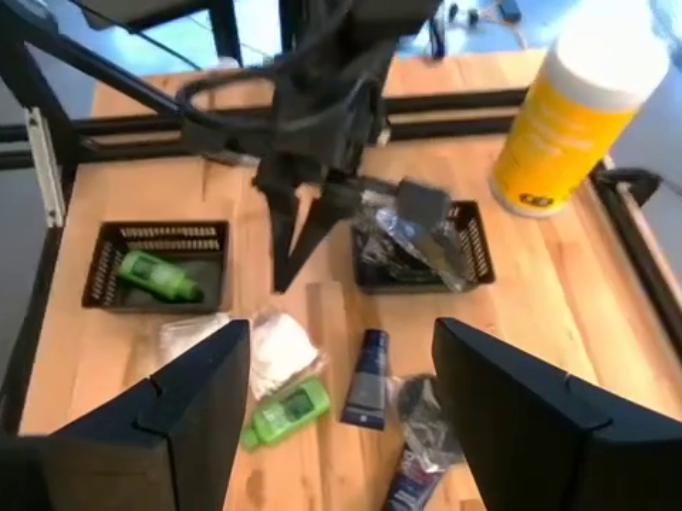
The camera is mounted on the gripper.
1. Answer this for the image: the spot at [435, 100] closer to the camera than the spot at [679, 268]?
yes
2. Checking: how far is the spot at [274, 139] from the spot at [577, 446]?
about 0.223 metres
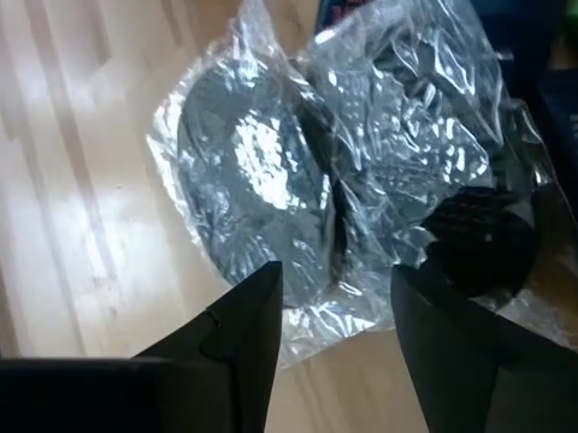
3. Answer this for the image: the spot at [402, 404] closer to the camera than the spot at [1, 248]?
yes
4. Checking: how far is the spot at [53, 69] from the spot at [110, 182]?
about 0.089 metres
